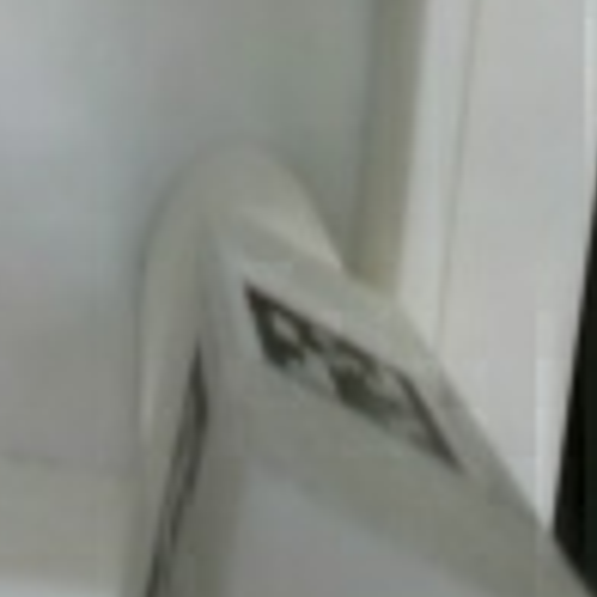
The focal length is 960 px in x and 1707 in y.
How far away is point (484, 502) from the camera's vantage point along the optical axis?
0.289ft

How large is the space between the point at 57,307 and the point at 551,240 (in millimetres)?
78

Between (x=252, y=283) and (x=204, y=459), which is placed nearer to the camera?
(x=204, y=459)

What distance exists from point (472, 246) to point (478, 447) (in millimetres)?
42

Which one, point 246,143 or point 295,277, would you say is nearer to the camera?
point 295,277

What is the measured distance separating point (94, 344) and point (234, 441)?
9.2 centimetres

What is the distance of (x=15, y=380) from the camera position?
15.8 cm

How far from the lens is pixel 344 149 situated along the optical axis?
0.528 ft

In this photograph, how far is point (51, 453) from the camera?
0.161 metres

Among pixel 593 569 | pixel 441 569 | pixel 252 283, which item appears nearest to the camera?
pixel 441 569

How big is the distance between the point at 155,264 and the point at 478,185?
0.170 ft

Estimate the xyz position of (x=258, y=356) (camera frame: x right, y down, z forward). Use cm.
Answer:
(-0.4, 0.3, 8.9)

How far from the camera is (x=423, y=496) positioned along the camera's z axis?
0.081 m

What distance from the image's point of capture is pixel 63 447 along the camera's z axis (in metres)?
0.162

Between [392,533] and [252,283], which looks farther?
[252,283]

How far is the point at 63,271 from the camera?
157mm

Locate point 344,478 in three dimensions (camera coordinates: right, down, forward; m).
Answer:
(0.003, 0.008, 0.075)

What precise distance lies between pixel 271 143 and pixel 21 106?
0.134ft

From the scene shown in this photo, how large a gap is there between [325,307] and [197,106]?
49mm

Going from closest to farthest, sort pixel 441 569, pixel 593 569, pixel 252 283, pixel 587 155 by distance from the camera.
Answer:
pixel 441 569, pixel 252 283, pixel 587 155, pixel 593 569

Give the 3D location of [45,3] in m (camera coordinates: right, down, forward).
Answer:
(-0.040, -0.026, 0.150)

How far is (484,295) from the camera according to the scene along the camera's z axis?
5.56 inches

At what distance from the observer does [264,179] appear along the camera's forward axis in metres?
0.154
